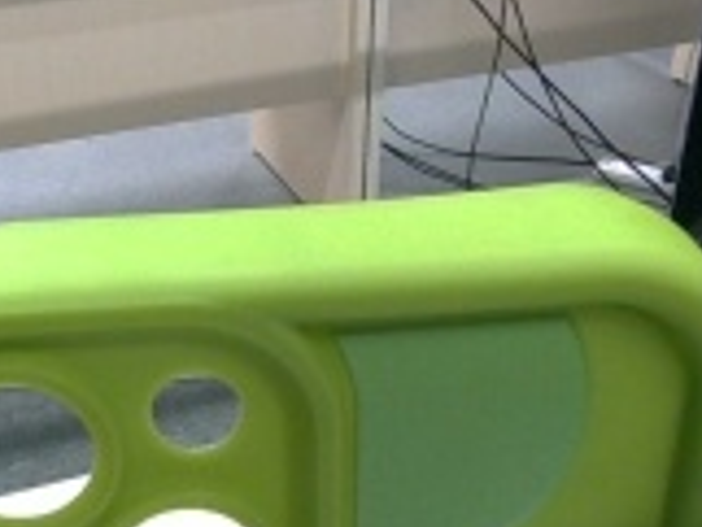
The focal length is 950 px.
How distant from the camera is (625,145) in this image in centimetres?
225.9

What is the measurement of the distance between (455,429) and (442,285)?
0.47 inches

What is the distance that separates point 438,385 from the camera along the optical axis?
75mm

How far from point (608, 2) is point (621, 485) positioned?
1.854 metres

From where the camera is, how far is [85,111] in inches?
60.17

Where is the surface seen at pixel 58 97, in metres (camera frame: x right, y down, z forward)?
(-0.475, -0.270, 1.495)

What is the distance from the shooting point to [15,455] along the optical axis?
53.48 inches

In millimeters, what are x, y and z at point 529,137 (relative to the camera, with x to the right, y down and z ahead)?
(394, -285, 2259)

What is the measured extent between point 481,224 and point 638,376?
17 mm

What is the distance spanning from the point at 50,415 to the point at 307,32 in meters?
0.772

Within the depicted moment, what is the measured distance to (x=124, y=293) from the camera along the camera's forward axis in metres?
0.068

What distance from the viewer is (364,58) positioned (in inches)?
66.27

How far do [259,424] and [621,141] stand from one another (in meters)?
2.315

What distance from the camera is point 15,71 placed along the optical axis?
144.1 centimetres

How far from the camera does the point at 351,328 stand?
7.3 cm

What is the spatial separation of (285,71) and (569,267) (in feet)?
5.324

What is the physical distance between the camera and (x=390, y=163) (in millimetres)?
2170

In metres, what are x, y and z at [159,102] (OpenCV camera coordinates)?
(-0.327, -0.273, 1.583)
